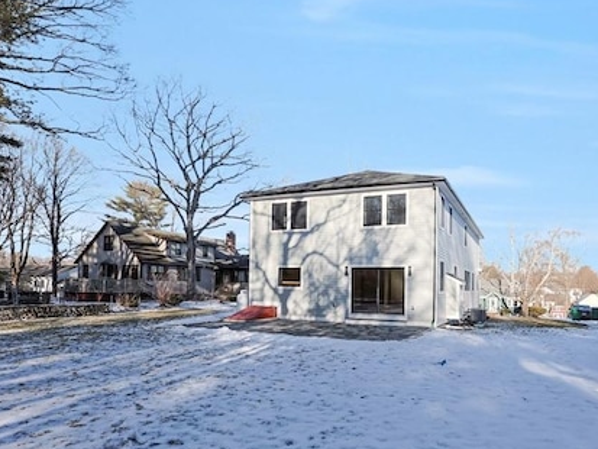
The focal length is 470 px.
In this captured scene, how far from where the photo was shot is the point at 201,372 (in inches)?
325

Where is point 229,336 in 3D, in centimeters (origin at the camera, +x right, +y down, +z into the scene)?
(-194, 319, 1332)

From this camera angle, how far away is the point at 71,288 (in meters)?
38.7

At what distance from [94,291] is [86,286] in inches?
33.5

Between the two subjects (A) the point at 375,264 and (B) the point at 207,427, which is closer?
(B) the point at 207,427

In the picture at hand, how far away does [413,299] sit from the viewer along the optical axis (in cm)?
1732

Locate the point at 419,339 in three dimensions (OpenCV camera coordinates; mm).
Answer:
(3474, 3318, 13134)

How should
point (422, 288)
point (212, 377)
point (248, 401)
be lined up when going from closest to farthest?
point (248, 401), point (212, 377), point (422, 288)

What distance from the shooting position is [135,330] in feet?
49.8

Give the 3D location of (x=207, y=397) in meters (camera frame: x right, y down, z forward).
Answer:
(-1.24, 2.39, 6.49)

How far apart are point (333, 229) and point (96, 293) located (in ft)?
84.6

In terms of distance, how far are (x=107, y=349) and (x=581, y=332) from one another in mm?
17683

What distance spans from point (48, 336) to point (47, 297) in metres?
22.9

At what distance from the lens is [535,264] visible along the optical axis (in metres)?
39.1

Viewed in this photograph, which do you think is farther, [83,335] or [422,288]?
[422,288]

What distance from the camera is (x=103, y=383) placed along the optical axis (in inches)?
292

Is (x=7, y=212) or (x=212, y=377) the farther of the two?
(x=7, y=212)

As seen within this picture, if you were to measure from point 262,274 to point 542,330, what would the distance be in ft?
38.7

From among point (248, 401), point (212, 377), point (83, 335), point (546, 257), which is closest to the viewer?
point (248, 401)

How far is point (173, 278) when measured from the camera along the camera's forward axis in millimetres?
36277

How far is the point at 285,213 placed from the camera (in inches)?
811

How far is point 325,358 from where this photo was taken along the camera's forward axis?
9.84 m

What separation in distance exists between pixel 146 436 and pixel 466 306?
2293 cm
